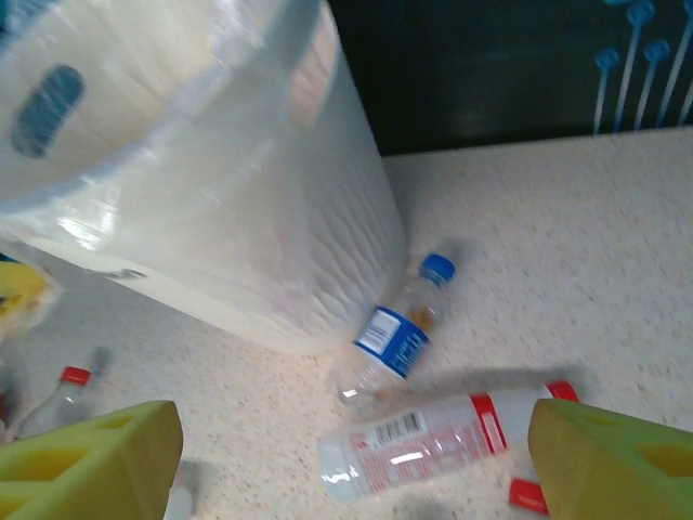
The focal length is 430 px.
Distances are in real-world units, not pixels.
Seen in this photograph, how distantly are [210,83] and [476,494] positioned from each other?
34.2 cm

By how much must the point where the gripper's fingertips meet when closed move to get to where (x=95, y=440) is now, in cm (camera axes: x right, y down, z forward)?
(-4.4, -0.5, -2.2)

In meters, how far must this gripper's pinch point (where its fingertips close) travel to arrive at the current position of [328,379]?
0.341

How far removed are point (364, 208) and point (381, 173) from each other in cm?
5.4

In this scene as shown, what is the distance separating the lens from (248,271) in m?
0.232

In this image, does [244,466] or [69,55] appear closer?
[69,55]

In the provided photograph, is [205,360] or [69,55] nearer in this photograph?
[69,55]

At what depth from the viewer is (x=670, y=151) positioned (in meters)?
0.403

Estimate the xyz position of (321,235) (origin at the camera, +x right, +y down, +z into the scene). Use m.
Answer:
(-0.017, -0.018, 0.264)

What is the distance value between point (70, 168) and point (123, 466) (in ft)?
1.141

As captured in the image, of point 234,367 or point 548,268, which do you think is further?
point 234,367

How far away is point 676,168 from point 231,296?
1.370 ft

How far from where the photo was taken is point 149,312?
0.558 m

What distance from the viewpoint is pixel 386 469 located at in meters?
0.315

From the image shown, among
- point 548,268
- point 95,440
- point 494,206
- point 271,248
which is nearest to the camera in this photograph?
point 95,440

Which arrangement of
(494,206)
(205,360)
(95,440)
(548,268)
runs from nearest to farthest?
(95,440) < (548,268) < (494,206) < (205,360)

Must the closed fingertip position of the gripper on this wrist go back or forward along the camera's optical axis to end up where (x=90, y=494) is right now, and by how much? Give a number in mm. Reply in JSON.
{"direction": "back", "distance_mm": 31}

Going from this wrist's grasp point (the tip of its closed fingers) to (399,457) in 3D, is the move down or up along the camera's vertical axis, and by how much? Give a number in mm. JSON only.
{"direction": "down", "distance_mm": 110}

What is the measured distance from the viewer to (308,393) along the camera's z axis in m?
0.424

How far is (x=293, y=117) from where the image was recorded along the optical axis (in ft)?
0.691

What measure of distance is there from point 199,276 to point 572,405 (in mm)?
183

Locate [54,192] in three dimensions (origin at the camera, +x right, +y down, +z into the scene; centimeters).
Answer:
(-12.5, -3.1, 17.9)

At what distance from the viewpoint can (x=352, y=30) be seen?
1.301ft

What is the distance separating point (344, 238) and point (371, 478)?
0.593ft

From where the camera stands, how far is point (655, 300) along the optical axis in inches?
13.77

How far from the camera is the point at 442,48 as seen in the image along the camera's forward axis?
396 mm

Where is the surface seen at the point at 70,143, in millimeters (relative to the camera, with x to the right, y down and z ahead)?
(-229, -100, 346)
